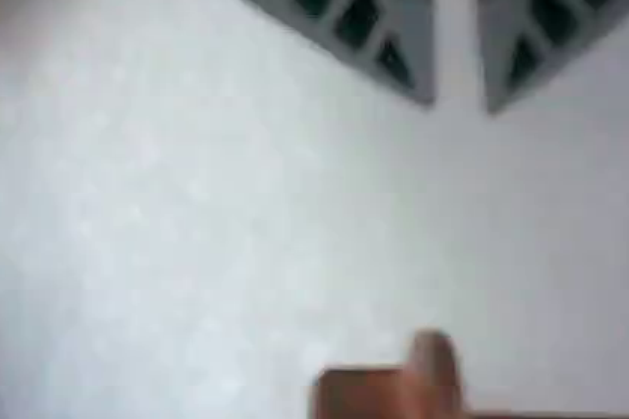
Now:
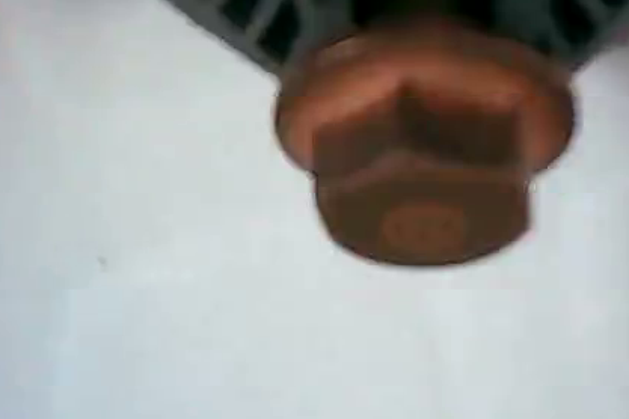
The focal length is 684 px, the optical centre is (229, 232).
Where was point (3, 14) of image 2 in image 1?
out of view
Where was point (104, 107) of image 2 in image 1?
out of view
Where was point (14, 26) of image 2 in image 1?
out of view
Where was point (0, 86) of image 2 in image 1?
out of view
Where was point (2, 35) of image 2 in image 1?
out of view
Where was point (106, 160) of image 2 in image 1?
out of view
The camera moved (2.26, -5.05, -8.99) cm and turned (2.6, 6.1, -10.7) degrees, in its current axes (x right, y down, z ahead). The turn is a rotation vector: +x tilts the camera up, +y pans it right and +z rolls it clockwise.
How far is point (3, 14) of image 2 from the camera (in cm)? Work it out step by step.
In image 1: out of view, so can't triangulate
Estimated depth ≈ 17.7 cm
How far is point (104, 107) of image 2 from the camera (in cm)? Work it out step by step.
In image 1: out of view, so can't triangulate
Estimated depth ≈ 18.6 cm
